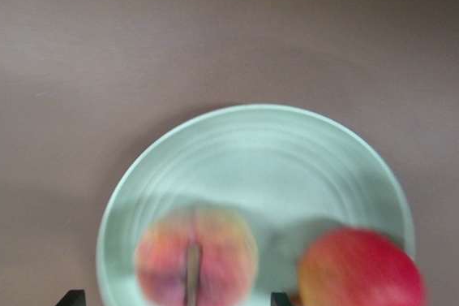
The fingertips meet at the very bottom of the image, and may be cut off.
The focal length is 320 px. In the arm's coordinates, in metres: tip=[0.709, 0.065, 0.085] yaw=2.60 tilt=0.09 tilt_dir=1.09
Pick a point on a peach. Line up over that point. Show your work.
Peach: pixel (196, 260)
Spot straight below the gripper: (182, 280)
Offset right in the image ≈ 0.009 m
Offset up in the image ≈ 0.012 m
Image right, in the arm's axes = (cos(yaw), sin(yaw)) = (cos(2.60), sin(2.60)) = (-0.857, 0.516)
Image up, in the arm's axes = (-sin(yaw), cos(yaw)) = (-0.516, -0.857)
Move = offset right × image right + offset up × image up = 0.009 × (-0.857, 0.516) + 0.012 × (-0.516, -0.857) = (-0.014, -0.006) m
Target = tip + move = (0.709, 0.065) + (-0.014, -0.006) = (0.695, 0.059) m
Distance to move = √((-0.014)² + (-0.006)²) = 0.015 m
Already lined up (within 0.02 m)? 0.015 < 0.02, so yes
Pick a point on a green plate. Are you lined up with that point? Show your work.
Green plate: pixel (299, 175)
Spot straight below the gripper: (182, 280)
Offset right in the image ≈ 0.089 m
Offset up in the image ≈ 0.049 m
Image right, in the arm's axes = (cos(yaw), sin(yaw)) = (cos(2.60), sin(2.60)) = (-0.857, 0.516)
Image up, in the arm's axes = (-sin(yaw), cos(yaw)) = (-0.516, -0.857)
Move = offset right × image right + offset up × image up = 0.089 × (-0.857, 0.516) + 0.049 × (-0.516, -0.857) = (-0.102, 0.004) m
Target = tip + move = (0.709, 0.065) + (-0.102, 0.004) = (0.607, 0.069) m
Distance to move = √((-0.102)² + 0.004²) = 0.102 m
Lined up (within 0.02 m)? 0.102 ≥ 0.02, so no
